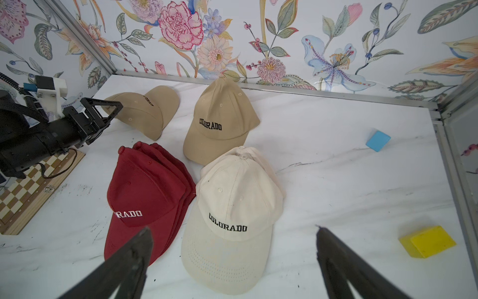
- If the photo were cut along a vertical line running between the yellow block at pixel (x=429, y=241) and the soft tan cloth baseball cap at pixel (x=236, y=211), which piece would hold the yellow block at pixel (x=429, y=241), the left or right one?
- right
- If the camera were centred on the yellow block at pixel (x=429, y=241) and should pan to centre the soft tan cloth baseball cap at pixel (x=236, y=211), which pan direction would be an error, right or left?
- right
